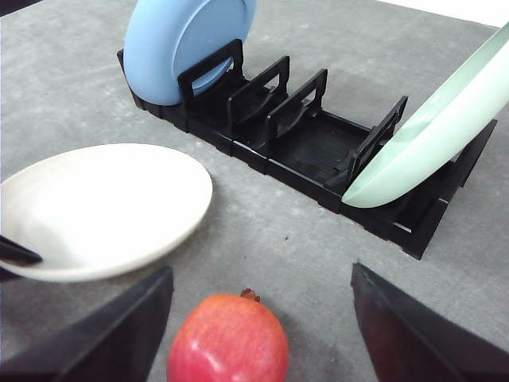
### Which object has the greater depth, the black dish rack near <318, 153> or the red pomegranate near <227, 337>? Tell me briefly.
The black dish rack lies farther out.

